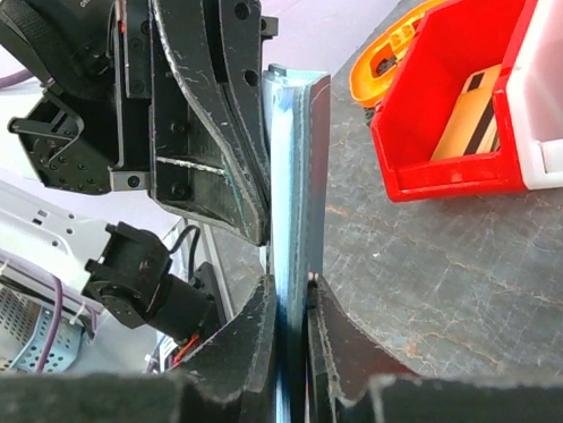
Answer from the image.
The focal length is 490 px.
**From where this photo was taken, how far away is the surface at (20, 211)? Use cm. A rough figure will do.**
Roughly 47 cm.

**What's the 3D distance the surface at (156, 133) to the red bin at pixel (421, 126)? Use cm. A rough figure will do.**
Roughly 27 cm.

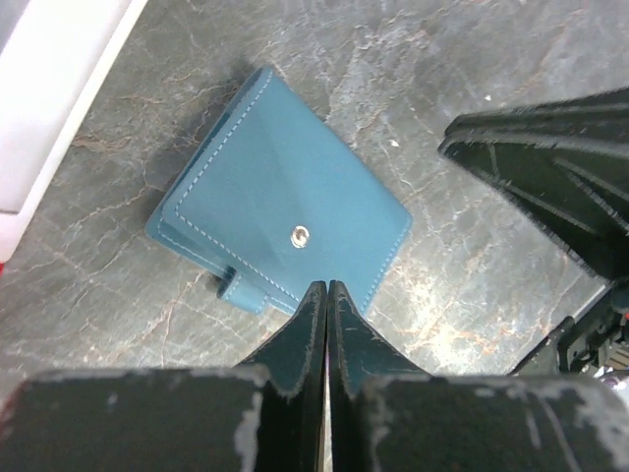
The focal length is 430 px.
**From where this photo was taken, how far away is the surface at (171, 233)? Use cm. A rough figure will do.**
Roughly 15 cm.

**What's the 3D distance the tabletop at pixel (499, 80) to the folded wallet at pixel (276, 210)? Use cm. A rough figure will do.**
Roughly 17 cm.

